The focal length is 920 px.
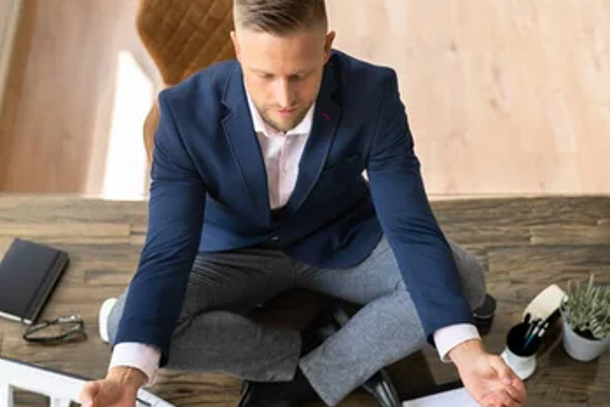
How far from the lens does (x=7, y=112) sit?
3062mm

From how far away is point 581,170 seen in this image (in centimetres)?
295

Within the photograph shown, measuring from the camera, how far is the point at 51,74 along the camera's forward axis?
10.4 feet

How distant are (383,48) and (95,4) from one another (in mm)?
1055

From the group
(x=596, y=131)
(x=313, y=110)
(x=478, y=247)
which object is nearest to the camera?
(x=313, y=110)

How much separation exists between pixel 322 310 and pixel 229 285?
0.23 meters

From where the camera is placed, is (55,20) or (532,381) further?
(55,20)

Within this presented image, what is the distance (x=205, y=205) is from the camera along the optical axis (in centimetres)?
187

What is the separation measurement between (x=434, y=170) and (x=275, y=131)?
4.24 feet

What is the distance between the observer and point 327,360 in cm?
181

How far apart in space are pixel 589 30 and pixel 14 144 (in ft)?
6.58

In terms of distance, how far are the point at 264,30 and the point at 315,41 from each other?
0.09 metres

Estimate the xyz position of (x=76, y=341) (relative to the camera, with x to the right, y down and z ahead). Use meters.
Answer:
(-0.48, 0.29, 1.92)

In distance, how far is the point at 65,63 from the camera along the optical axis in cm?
319

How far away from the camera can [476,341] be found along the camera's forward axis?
167cm

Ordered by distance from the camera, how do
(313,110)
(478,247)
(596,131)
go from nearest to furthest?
(313,110), (478,247), (596,131)

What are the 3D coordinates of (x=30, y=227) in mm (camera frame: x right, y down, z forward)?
(-628, 56, 2094)

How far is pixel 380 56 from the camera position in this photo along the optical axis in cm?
321

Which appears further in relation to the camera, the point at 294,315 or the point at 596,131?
the point at 596,131

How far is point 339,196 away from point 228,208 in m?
0.23

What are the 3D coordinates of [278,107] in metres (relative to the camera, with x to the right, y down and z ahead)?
(-0.04, -0.16, 1.58)

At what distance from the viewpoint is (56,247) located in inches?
81.2

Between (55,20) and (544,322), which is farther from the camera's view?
(55,20)
